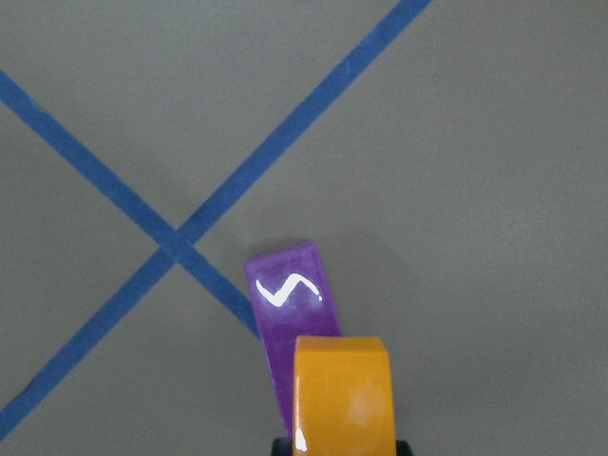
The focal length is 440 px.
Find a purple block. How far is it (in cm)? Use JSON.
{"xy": [292, 301], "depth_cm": 17.4}
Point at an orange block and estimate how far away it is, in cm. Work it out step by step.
Position in the image: (343, 389)
Edge pixels: (294, 396), (391, 396)
Apparent size = 391 − 294 = 97 px
Physical size ≈ 3.0 cm
Distance = focal length × physical size / apparent size = 440 × 3.0 / 97 = 13.6 cm
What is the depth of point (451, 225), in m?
0.199
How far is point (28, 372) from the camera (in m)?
0.197
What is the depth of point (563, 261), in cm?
20.2
